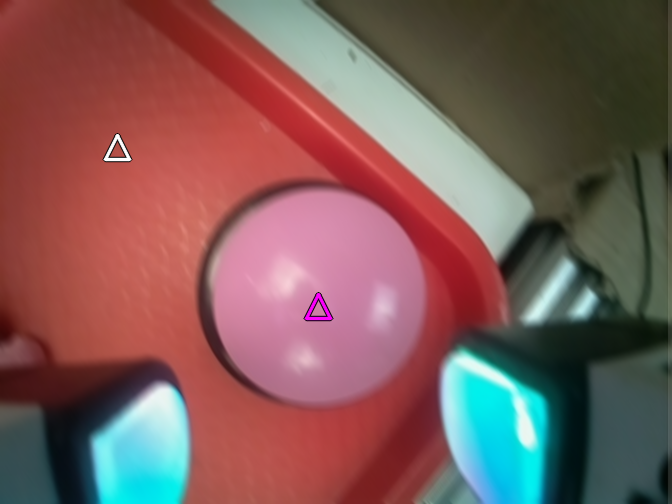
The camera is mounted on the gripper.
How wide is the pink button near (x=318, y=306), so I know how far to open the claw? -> 7 cm.
